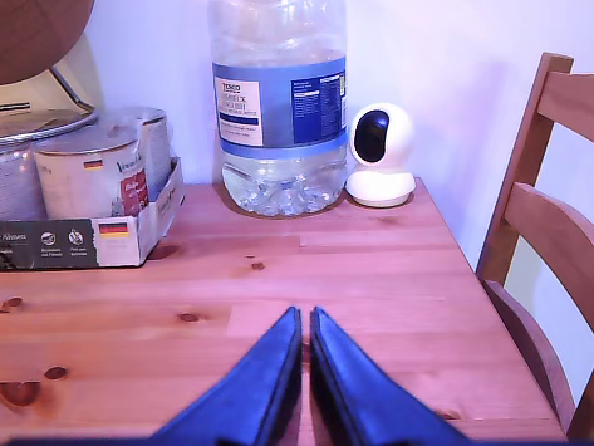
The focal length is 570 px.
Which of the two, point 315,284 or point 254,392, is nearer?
point 254,392

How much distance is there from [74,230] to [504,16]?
1.615 feet

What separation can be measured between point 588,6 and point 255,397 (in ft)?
2.17

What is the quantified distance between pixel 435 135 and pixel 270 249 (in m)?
0.27

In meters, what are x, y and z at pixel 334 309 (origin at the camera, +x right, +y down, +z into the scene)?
(0.029, 0.067, 0.441)

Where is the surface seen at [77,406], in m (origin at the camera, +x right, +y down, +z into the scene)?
(-0.135, 0.112, 0.353)

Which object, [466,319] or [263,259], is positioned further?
[263,259]

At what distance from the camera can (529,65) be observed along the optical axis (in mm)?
635

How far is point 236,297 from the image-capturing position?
1.511 feet

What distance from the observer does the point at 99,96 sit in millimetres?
651

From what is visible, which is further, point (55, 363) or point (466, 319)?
point (466, 319)

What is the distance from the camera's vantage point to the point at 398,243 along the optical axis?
1.778 ft

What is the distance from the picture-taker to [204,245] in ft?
1.78

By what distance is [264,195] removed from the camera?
0.61m

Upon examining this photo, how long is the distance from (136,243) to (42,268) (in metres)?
0.09

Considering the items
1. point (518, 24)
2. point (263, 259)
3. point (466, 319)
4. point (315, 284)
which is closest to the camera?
point (466, 319)

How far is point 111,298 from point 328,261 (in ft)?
0.61

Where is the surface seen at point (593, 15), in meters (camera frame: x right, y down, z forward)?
(0.320, -0.224, 0.610)

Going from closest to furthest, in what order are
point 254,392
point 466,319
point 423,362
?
1. point 254,392
2. point 423,362
3. point 466,319

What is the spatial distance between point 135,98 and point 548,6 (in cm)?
46.7

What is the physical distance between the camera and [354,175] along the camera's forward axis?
2.161 feet

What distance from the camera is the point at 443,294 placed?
1.505 ft

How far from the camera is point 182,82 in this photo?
2.105ft
